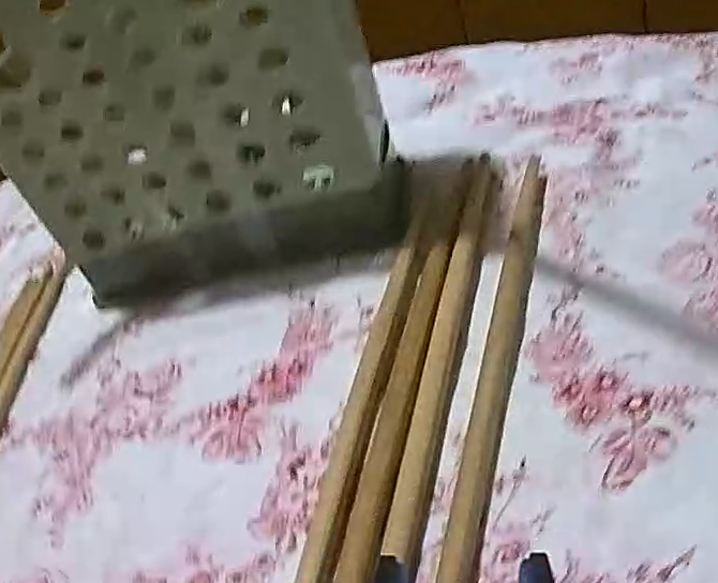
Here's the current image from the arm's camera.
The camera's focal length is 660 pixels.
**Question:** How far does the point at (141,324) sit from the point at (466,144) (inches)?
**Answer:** Approximately 5.7in.

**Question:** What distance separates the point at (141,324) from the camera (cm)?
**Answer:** 24.1cm or so.

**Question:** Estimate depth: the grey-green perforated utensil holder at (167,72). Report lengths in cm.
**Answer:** The grey-green perforated utensil holder at (167,72) sits about 18.7cm away.

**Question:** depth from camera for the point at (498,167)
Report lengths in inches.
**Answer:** Its depth is about 9.6in.

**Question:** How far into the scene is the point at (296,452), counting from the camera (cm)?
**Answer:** 17.3cm, roughly.

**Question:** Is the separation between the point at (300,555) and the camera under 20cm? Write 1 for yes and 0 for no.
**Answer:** 1

